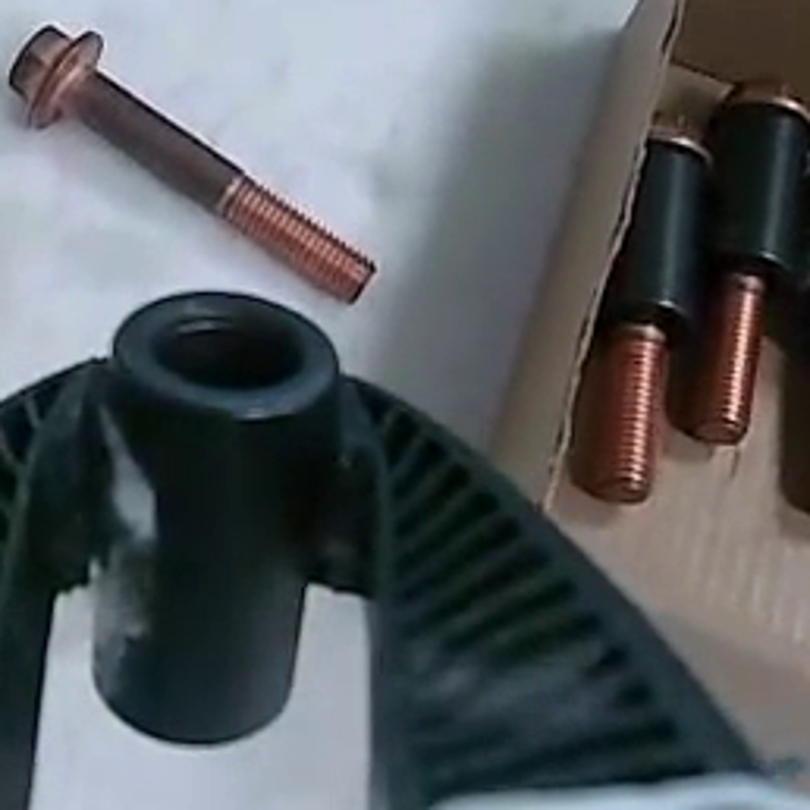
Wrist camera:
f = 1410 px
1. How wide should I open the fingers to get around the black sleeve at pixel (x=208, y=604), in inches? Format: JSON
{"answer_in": 0.8}
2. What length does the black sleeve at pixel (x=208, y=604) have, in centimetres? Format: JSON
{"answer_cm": 4.1}
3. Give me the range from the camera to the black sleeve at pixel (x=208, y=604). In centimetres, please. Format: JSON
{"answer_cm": 12.1}
